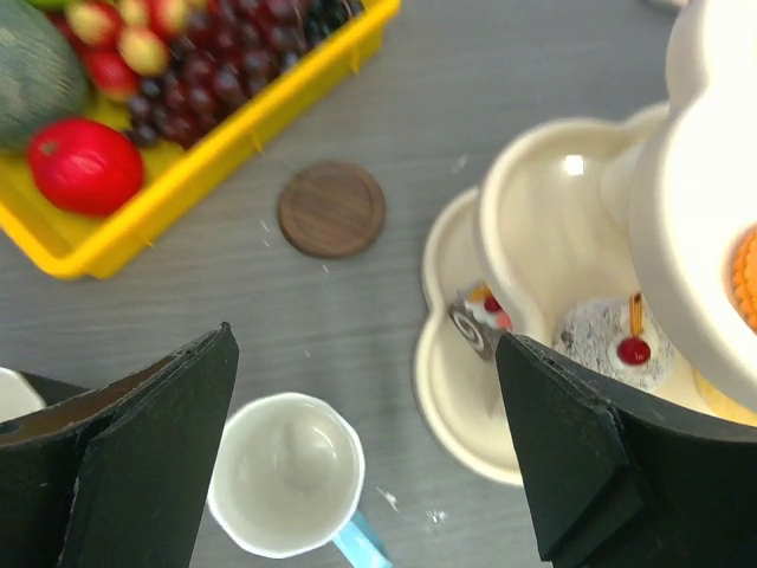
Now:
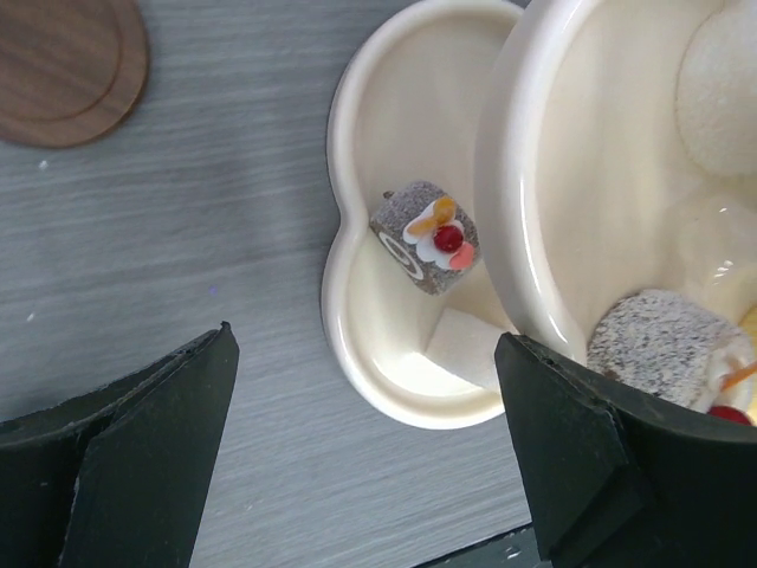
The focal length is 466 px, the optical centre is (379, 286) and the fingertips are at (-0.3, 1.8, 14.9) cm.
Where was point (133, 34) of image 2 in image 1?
[378, 200]
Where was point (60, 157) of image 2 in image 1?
[335, 264]
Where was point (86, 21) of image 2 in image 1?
[357, 197]
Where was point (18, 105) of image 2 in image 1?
[323, 237]
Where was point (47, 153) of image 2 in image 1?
[330, 261]
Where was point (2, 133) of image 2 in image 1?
[315, 248]
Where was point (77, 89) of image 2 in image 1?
[351, 228]
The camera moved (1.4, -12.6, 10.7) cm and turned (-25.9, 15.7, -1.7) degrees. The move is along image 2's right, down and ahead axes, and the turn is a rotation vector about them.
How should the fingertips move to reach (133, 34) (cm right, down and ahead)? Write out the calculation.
Same point in image 1: (378, 200)
Lens distortion: small
With the camera's turn undone = (378, 200) rotated by (25.9, -15.7, 1.7) degrees = (236, -71)
Parallax in y = -71 - 34 = -105 px
Pixels from centre = -71 - 286 = -357 px
Depth = (focal length × move down - pixels from centre × move ahead) / parallax = (466 × (-12.6) - (-357) × 10.7) / (-105) = (-5871.6 - (-3819.9)) / (-105) = -2051.7 / (-105) = 19.5 cm
Right of the camera ≈ -10.5 cm
Down from the camera ≈ -10.7 cm
Offset = (right, down, depth) - fingertips = (-10.5, -10.7, 19.5) - (-0.3, 1.8, 14.9) = (-10.2, -12.5, 4.6) cm
Between the fingers? no
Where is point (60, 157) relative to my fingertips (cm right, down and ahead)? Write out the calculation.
Same point in image 1: (335, 264)
Lens distortion: small
With the camera's turn undone = (335, 264) rotated by (25.9, -15.7, 1.7) degrees = (184, 16)
Parallax in y = 16 - 157 = -141 px
Pixels from centre = 16 - 286 = -270 px
Depth = (focal length × move down - pixels from centre × move ahead) / parallax = (466 × (-12.6) - (-270) × 10.7) / (-141) = (-5871.6 - (-2889)) / (-141) = -2982.6 / (-141) = 21.2 cm
Right of the camera ≈ -14.7 cm
Down from the camera ≈ -5.9 cm
Offset = (right, down, depth) - fingertips = (-14.7, -5.9, 21.2) - (-0.3, 1.8, 14.9) = (-14.4, -7.7, 6.3) cm
Between the fingers? no
